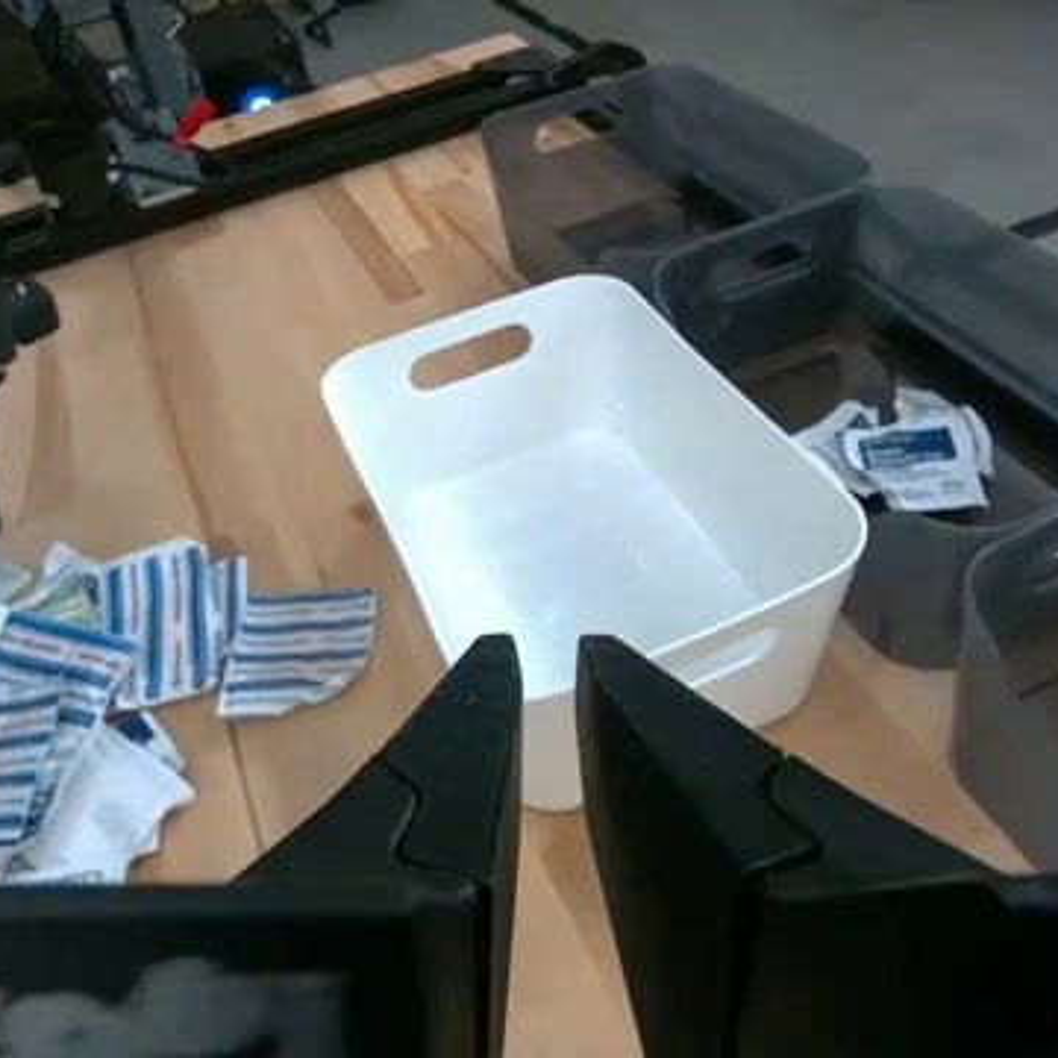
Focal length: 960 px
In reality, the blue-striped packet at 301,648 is 5.7 cm wide.
